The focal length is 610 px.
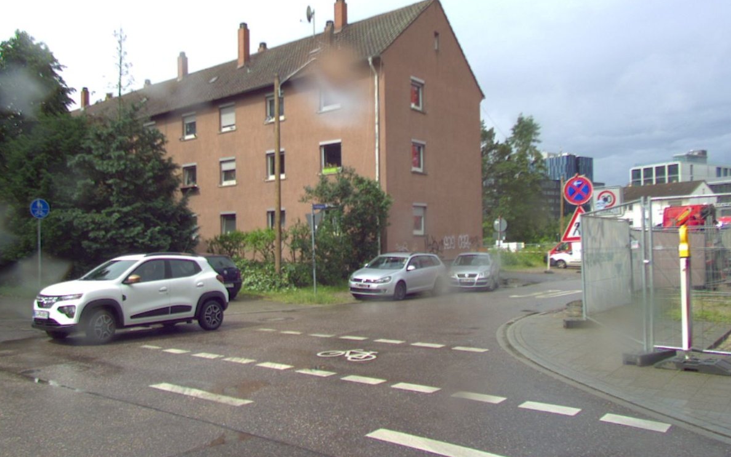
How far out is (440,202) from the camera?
96.5 feet

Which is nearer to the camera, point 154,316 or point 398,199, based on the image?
point 154,316

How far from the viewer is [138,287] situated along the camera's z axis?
10.4 meters

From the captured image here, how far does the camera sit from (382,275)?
19.4m

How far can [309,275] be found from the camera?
865 inches

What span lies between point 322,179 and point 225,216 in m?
10.0

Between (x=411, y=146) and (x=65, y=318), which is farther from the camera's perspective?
(x=411, y=146)

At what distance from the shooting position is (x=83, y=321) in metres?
9.54

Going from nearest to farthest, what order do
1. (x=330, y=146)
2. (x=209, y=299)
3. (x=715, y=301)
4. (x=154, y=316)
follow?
(x=154, y=316), (x=209, y=299), (x=715, y=301), (x=330, y=146)

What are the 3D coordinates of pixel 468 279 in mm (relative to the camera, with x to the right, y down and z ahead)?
(3763, 1831, 23378)

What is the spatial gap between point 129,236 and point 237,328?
11129 mm

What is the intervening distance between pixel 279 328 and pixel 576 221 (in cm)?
679

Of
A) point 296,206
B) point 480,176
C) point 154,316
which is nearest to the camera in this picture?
point 154,316

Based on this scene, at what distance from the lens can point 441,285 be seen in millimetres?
21832

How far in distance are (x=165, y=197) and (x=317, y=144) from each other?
7.69 m

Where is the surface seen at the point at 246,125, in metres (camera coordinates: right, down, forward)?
(-5.98, -5.02, 30.42)

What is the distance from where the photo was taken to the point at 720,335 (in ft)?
33.0

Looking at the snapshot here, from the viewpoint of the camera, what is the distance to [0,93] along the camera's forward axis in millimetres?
27685

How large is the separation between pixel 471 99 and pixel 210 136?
13715 millimetres

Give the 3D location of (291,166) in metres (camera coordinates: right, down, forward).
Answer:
(-3.45, -2.81, 28.60)

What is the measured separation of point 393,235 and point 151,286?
16.2 m

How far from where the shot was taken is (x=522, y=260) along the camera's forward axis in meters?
47.7

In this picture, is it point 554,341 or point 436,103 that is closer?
point 554,341
